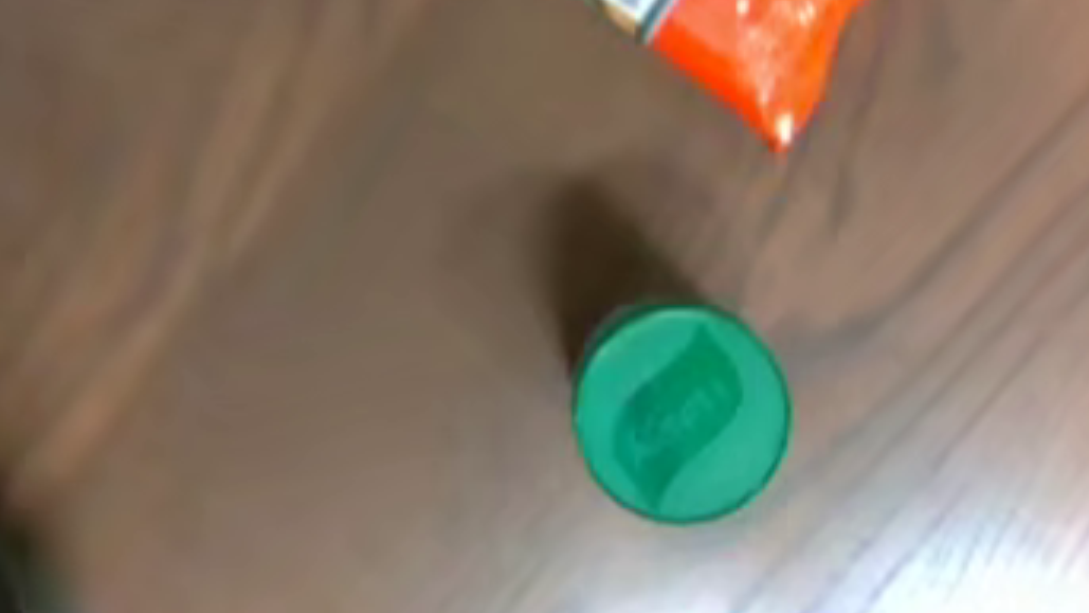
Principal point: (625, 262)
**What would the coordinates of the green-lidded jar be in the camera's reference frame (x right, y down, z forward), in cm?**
1.7, 4.7, 30.9

